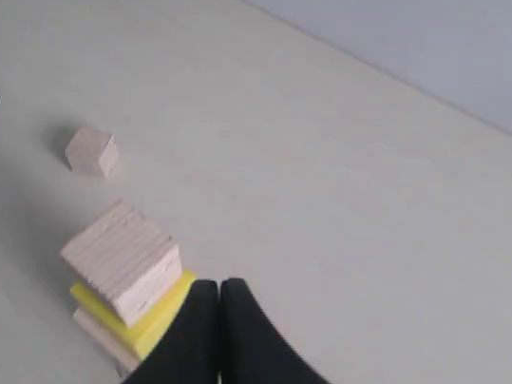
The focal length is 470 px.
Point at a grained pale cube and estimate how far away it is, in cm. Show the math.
Location: (91, 152)
Endpoints: (68, 145), (116, 159)
Size in the image = sqrt((116 - 68)^2 + (159 - 145)^2) = 50 px
Actual size ≈ 5.4 cm
Distance = focal length * actual size / size in the image = 470 * 5.4 / 50 = 50.8 cm
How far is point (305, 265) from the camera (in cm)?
47.0
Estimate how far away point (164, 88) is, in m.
0.613
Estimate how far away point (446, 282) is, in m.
0.458
